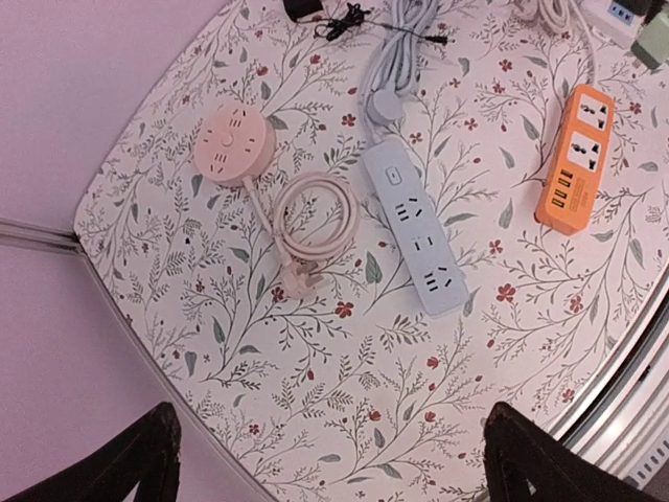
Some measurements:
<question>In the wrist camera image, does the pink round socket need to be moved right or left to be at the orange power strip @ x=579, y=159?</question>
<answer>Right.</answer>
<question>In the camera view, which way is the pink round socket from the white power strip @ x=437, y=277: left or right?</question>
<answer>Left.</answer>
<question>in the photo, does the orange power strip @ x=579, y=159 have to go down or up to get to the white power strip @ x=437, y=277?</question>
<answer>Down.</answer>
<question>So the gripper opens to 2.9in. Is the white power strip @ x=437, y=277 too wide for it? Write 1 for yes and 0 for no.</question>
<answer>0</answer>
